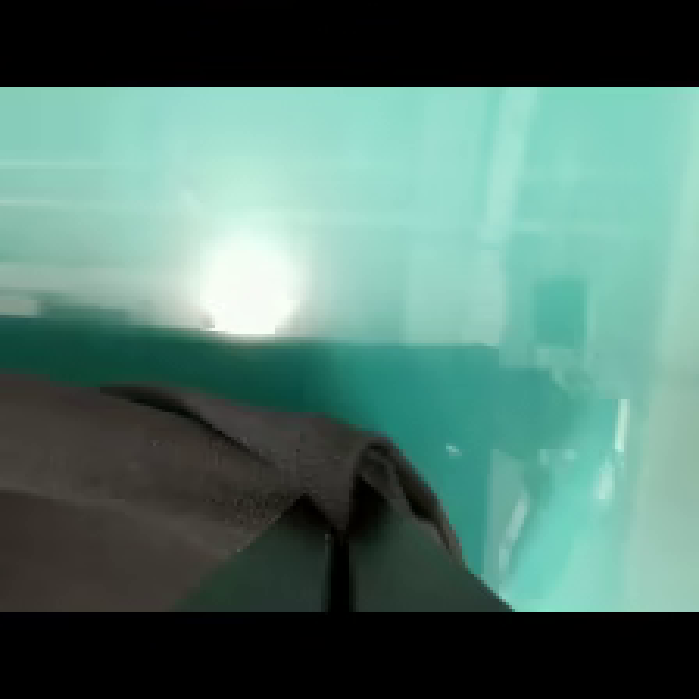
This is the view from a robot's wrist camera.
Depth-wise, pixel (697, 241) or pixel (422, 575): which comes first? Pixel (422, 575)
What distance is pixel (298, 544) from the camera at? 12.8 cm
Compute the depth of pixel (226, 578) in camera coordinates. 11.2 cm
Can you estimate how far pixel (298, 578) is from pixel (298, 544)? 1.2 cm
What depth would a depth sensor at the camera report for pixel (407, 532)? 13.4 cm
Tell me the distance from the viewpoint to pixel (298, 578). 11.5 cm
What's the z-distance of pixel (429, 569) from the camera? 11.8 cm
